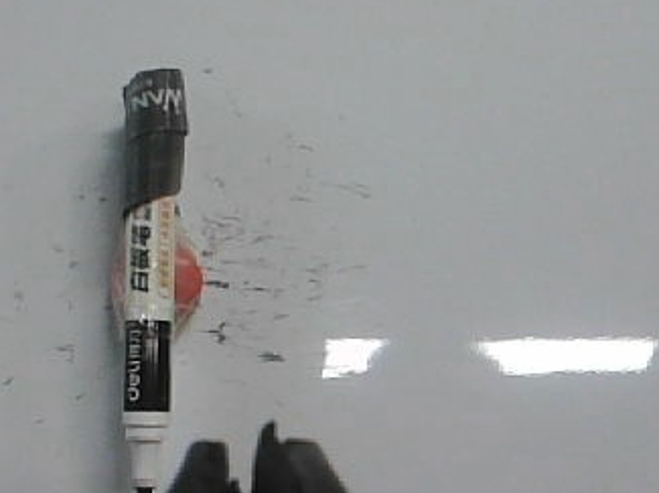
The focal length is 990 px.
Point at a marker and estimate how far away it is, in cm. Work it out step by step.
Location: (147, 305)
Edge pixels: (156, 72), (156, 485)
Size in the image = 485 − 72 = 413 px
Actual size ≈ 13.1 cm
Distance = focal length × actual size / size in the image = 990 × 13.1 / 413 = 31.4 cm
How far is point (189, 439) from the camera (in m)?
0.331
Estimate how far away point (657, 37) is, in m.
0.349
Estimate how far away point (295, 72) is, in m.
0.347
